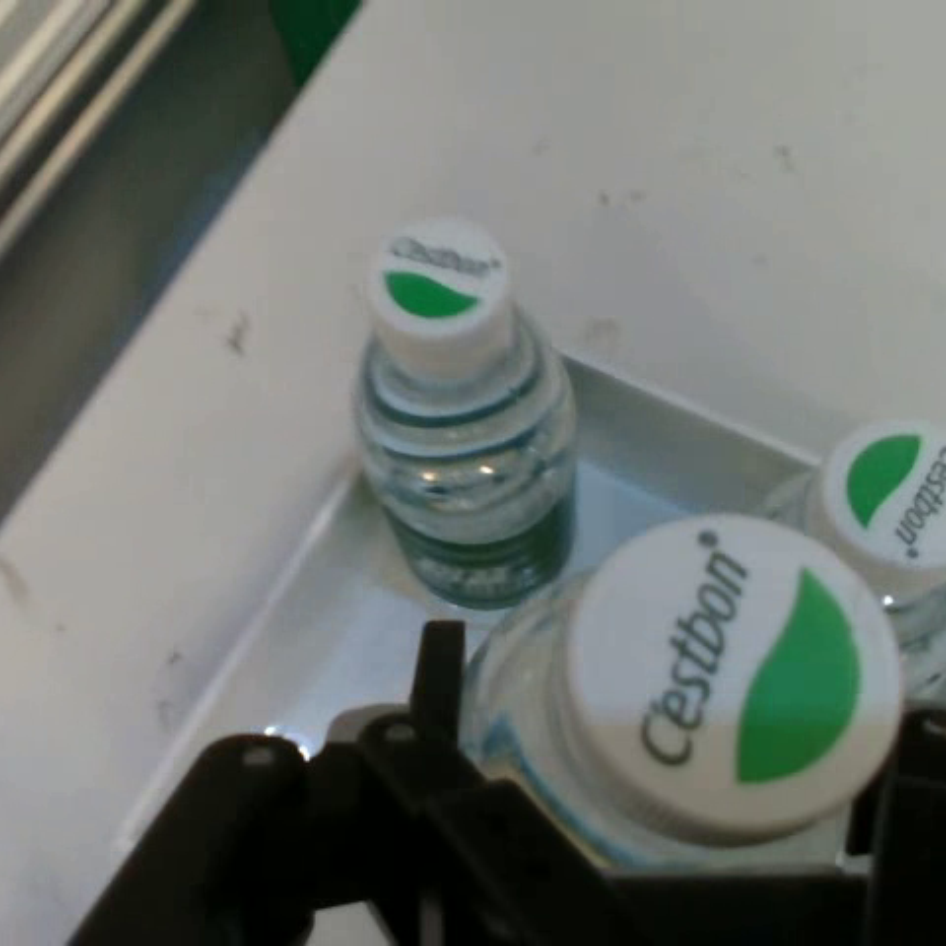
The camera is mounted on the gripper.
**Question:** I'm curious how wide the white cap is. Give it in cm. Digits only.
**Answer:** 3.7

